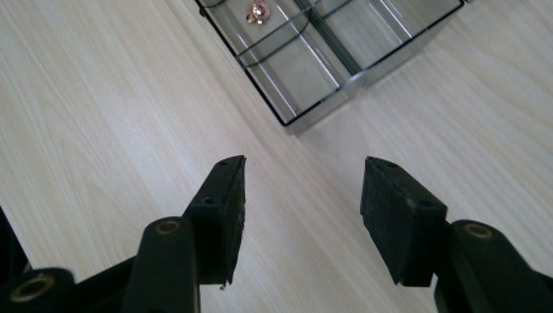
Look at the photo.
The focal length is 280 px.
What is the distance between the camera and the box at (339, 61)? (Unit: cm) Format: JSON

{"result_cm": 20.5}

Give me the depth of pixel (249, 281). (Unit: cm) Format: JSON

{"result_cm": 19.7}

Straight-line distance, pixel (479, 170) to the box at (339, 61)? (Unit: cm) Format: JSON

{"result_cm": 12.0}

